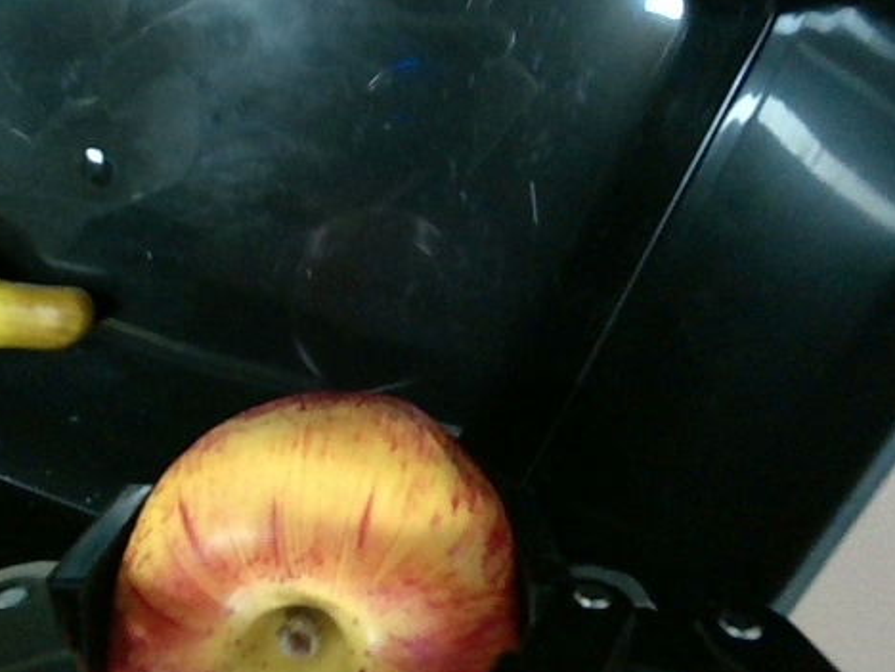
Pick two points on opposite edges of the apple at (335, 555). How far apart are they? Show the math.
Physical size ≈ 6.6 cm
Endpoints: (125, 555), (513, 555)
Size in pixels = 513 - 125 = 388 px
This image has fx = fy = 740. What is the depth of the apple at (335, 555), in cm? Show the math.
Depth = focal length × physical size / size in pixels = 740 × 6.6 / 388 = 12.6 cm
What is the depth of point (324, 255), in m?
0.206
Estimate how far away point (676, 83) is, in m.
0.187
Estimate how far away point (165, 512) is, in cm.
12.5
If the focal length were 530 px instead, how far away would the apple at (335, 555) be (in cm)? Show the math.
Depth = focal length × physical size / size in pixels = 530 × 6.6 / 388 = 9.0 cm
